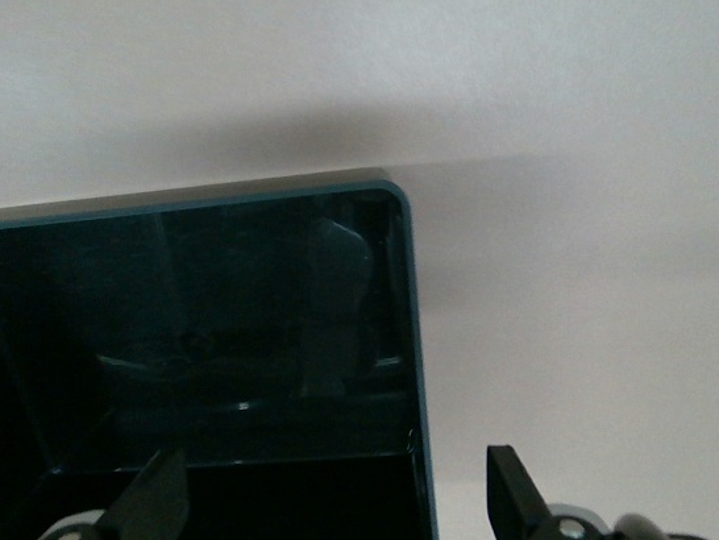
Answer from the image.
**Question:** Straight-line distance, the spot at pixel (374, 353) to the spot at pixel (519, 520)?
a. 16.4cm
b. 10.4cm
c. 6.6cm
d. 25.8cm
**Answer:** d. 25.8cm

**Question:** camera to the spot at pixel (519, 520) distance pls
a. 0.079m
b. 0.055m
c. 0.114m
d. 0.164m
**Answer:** c. 0.114m

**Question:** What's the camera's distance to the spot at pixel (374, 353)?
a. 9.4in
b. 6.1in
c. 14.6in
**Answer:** c. 14.6in

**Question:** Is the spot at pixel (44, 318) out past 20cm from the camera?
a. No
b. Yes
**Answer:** b. Yes

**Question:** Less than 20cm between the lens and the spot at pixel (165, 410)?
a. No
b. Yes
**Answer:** a. No

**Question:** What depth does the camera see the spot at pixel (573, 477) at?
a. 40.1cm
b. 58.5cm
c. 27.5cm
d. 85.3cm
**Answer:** a. 40.1cm

